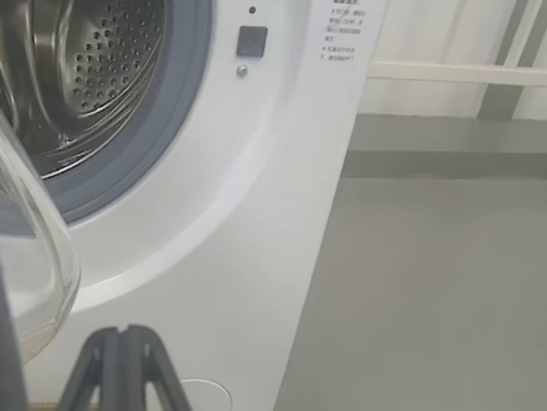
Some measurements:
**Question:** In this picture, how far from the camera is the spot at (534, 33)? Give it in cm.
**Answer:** 135.6 centimetres

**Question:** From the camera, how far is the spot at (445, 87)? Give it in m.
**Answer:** 1.639 metres

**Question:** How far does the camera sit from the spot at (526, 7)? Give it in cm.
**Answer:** 134.0 centimetres

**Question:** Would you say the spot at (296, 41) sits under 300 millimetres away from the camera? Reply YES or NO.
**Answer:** NO

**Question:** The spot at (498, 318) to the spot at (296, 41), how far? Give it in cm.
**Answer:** 73.3 centimetres

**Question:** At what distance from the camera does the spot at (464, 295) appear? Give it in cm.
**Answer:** 110.4 centimetres

